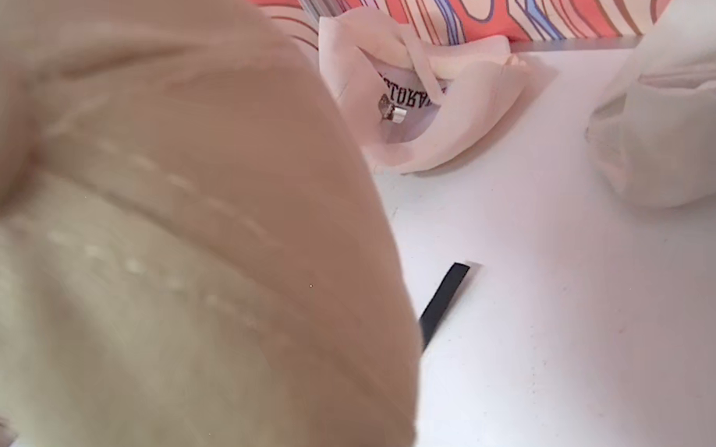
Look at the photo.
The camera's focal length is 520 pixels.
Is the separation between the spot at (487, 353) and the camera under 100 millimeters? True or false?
False
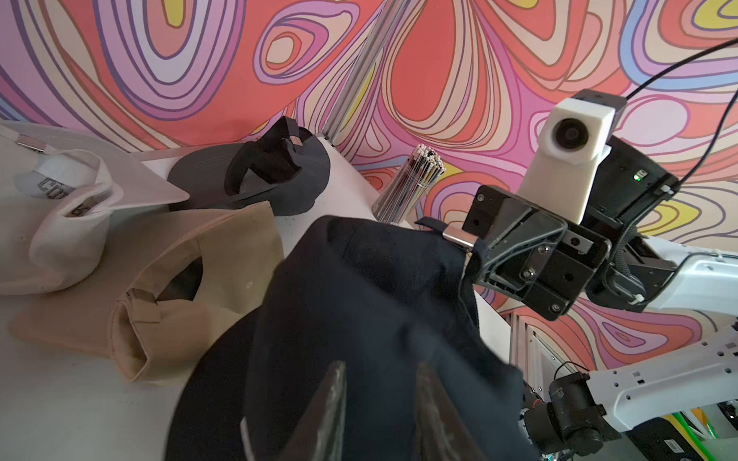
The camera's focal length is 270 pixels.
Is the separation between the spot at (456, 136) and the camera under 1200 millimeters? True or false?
True
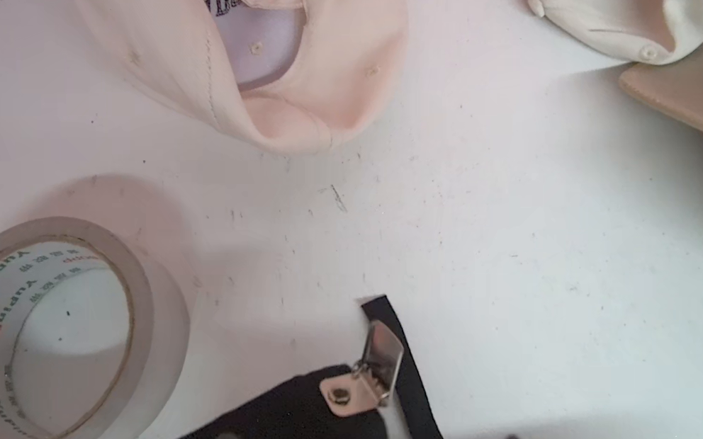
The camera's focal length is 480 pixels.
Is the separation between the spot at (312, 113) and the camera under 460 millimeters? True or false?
True
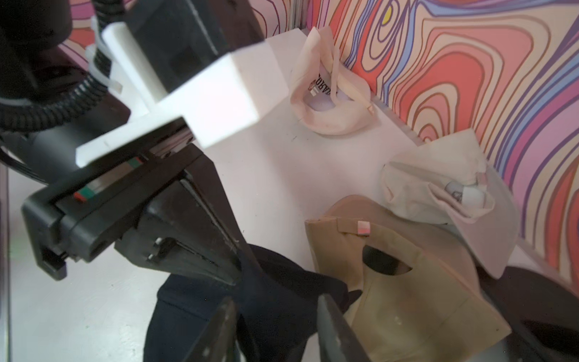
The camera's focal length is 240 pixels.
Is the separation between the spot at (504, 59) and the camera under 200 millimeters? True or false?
False
